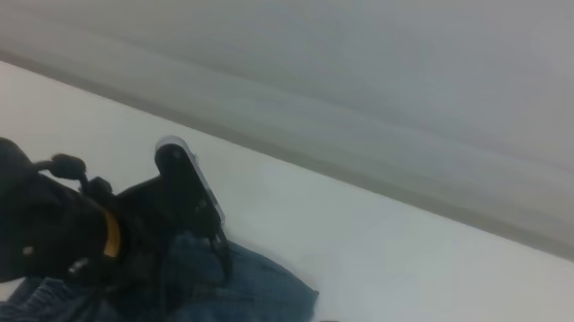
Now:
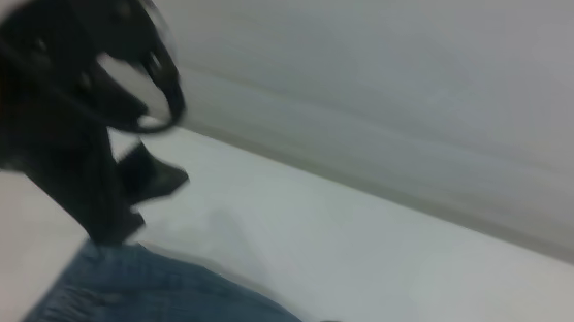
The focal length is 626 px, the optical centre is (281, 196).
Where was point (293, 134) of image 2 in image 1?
[266, 119]
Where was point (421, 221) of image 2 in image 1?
[394, 207]
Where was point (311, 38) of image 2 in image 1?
[282, 20]
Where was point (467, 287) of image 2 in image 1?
[439, 273]
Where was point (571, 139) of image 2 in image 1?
[543, 125]
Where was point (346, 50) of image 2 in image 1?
[318, 33]
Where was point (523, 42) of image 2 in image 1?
[497, 26]
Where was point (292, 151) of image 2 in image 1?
[265, 136]
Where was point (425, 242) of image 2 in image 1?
[398, 228]
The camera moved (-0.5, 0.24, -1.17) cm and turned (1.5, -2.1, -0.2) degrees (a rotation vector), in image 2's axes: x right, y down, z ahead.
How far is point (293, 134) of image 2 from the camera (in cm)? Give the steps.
Same point in image 1: (266, 119)
Lens distortion: small
With the camera's turn undone = (266, 119) rotated by (-1.5, 2.1, 0.2) degrees = (289, 136)
Parallax in x = 289 - 293 = -4 px, too small to triangulate
Depth ≈ 79.1 cm
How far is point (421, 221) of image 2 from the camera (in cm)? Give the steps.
Same point in image 1: (394, 207)
Lens distortion: small
With the camera's turn undone = (394, 207) rotated by (-1.5, 2.1, 0.2) degrees = (418, 224)
Parallax in x = 418 - 421 = -3 px, too small to triangulate
Depth ≈ 69.7 cm
